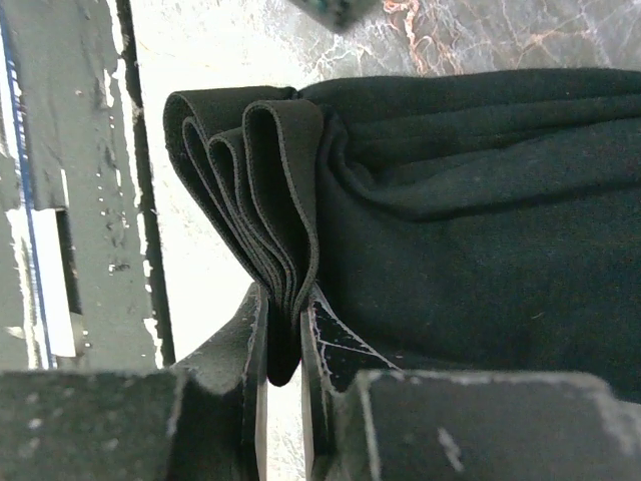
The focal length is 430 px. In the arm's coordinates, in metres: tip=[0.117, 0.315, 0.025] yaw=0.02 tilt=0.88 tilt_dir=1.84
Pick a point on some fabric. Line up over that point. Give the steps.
Fabric: at (489, 202)
Going straight down, the gripper lands at: (302, 282)
Error right in the image: about 0.065 m
Error up in the image: about 0.030 m
Image right, in the arm's axes = (cos(yaw), sin(yaw)) = (cos(0.02), sin(0.02)) = (1.000, 0.020)
Image up, in the arm's axes = (-sin(yaw), cos(yaw)) = (-0.020, 1.000)
Move = error right * image right + error up * image up = 0.065 * (1.000, 0.020) + 0.030 * (-0.020, 1.000) = (0.064, 0.031) m
Target = tip + move = (0.117, 0.315) + (0.064, 0.031) = (0.181, 0.346) m
Length of the move = sqrt(0.064^2 + 0.031^2) = 0.071 m
Lined up to begin with (within 0.02 m)? 0.071 >= 0.02, so no
